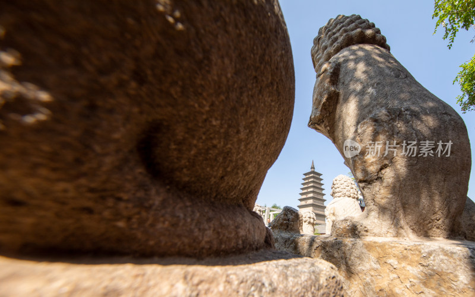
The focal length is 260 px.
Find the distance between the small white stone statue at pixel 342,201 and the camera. Approximately 4.64 meters.
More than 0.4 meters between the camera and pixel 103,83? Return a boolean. True
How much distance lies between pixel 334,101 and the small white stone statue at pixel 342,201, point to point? Approximately 2.67 meters.
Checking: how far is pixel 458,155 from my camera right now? Approximately 1.97 meters.
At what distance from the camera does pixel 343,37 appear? Approximately 2.91 meters.
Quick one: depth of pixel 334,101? Approximately 2.57 meters.
